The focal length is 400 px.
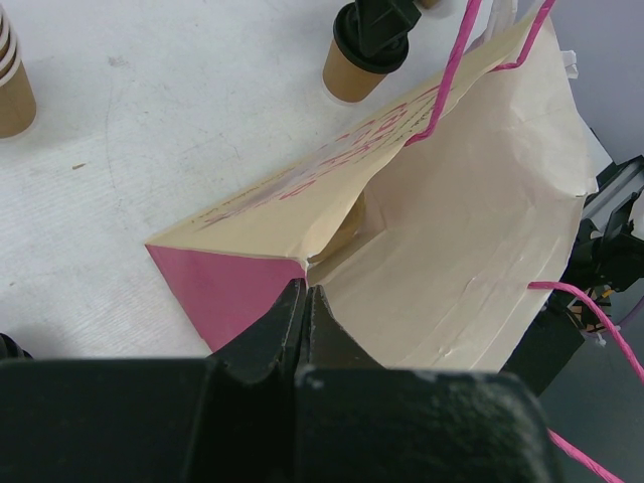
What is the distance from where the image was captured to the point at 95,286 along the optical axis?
0.364 m

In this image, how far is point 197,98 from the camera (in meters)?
0.449

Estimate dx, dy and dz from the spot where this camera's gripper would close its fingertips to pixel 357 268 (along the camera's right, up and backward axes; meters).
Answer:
(0.044, -0.006, -0.262)

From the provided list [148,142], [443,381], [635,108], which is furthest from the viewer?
[635,108]

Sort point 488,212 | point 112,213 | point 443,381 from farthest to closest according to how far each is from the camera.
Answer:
1. point 112,213
2. point 488,212
3. point 443,381

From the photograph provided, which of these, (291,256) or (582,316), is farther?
(582,316)

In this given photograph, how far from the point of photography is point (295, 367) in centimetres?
7.5

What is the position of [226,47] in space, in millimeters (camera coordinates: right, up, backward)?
(-113, 242, -478)

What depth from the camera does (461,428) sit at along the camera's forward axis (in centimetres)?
3.0

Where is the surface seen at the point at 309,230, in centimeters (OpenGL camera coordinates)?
(-0.4, 0.6, -15.2)

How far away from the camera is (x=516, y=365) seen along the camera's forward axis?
492 millimetres

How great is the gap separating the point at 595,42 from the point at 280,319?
799 millimetres

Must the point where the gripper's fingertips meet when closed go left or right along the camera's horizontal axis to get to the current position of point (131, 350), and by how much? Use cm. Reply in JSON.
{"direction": "left", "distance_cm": 16.8}

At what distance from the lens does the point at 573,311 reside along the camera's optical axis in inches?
21.48

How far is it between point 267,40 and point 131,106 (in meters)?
0.192

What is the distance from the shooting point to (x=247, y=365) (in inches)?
2.89

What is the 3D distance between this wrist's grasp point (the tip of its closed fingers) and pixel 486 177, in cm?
20.4

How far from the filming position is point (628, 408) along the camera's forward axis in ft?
1.746

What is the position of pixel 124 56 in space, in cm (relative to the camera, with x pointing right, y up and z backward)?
(-21.6, 20.9, -43.3)

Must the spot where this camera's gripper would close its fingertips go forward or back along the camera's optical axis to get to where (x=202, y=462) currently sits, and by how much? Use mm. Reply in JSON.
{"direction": "back", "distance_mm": 114}

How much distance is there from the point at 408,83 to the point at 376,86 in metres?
0.098

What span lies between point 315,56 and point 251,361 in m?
0.520

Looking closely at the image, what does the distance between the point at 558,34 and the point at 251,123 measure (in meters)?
0.587

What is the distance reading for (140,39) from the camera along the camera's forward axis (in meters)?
0.445

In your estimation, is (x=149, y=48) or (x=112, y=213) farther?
(x=149, y=48)

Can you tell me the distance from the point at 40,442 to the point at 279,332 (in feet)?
0.217
